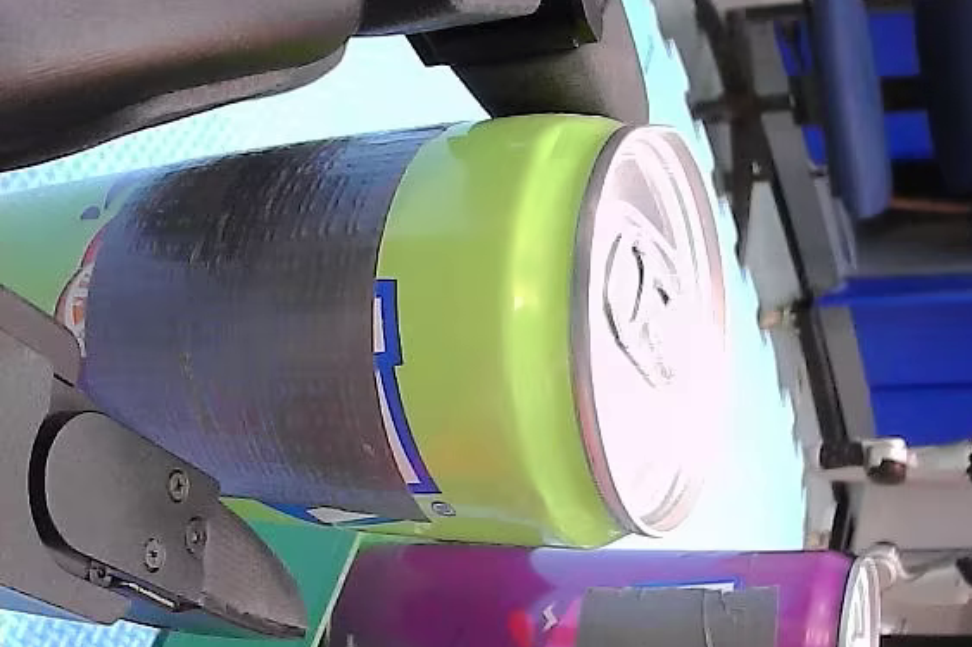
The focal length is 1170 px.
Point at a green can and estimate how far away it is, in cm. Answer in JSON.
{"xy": [446, 333], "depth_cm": 13.1}
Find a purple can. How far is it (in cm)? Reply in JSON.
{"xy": [489, 642], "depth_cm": 28.5}
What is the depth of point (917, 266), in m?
3.041
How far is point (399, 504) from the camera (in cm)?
14.8
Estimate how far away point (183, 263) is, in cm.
15.1
